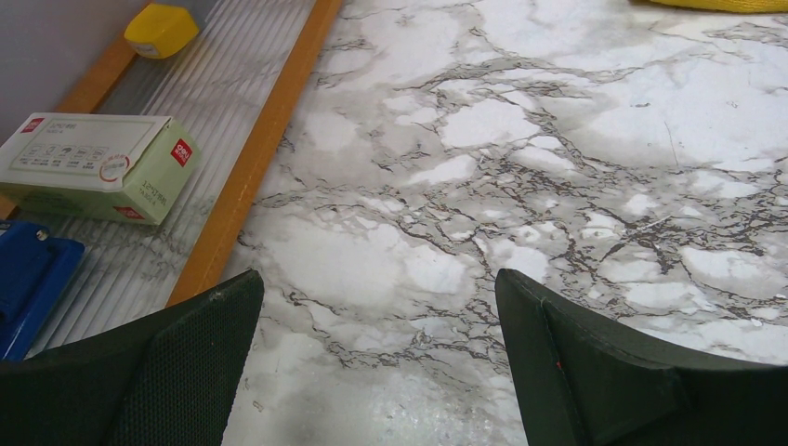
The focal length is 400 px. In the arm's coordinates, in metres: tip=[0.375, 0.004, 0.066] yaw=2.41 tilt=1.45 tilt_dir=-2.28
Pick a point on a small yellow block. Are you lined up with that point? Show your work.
Small yellow block: pixel (163, 28)
Spot straight below the gripper: (399, 326)
Offset right in the image ≈ -0.181 m
Offset up in the image ≈ 0.242 m
Image right, in the arm's axes = (cos(yaw), sin(yaw)) = (cos(2.41), sin(2.41)) = (-0.744, 0.668)
Image up, in the arm's axes = (-sin(yaw), cos(yaw)) = (-0.668, -0.744)
Move = offset right × image right + offset up × image up = -0.181 × (-0.744, 0.668) + 0.242 × (-0.668, -0.744) = (-0.027, -0.301) m
Goal = tip + move = (0.375, 0.004) + (-0.027, -0.301) = (0.348, -0.297) m
Distance to move = √((-0.027)² + (-0.301)²) = 0.302 m
Lined up (within 0.02 m)? 0.302 ≥ 0.02, so no
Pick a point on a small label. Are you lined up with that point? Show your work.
Small label: pixel (126, 211)
Spot straight below the gripper: (399, 326)
Offset right in the image ≈ -0.151 m
Offset up in the image ≈ 0.067 m
Image right, in the arm's axes = (cos(yaw), sin(yaw)) = (cos(2.41), sin(2.41)) = (-0.744, 0.668)
Image up, in the arm's axes = (-sin(yaw), cos(yaw)) = (-0.668, -0.744)
Move = offset right × image right + offset up × image up = -0.151 × (-0.744, 0.668) + 0.067 × (-0.668, -0.744) = (0.068, -0.151) m
Goal = tip + move = (0.375, 0.004) + (0.068, -0.151) = (0.443, -0.147) m
Distance to move = √(0.068² + (-0.151)²) = 0.166 m
Lined up (within 0.02 m)? 0.166 ≥ 0.02, so no
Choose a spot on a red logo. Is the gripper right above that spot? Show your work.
Red logo: pixel (181, 150)
Spot straight below the gripper: (399, 326)
Offset right in the image ≈ -0.125 m
Offset up in the image ≈ 0.104 m
Image right, in the arm's axes = (cos(yaw), sin(yaw)) = (cos(2.41), sin(2.41)) = (-0.744, 0.668)
Image up, in the arm's axes = (-sin(yaw), cos(yaw)) = (-0.668, -0.744)
Move = offset right × image right + offset up × image up = -0.125 × (-0.744, 0.668) + 0.104 × (-0.668, -0.744) = (0.024, -0.161) m
Goal = tip + move = (0.375, 0.004) + (0.024, -0.161) = (0.399, -0.157) m
Distance to move = √(0.024² + (-0.161)²) = 0.163 m
Lined up (within 0.02 m)? 0.163 ≥ 0.02, so no
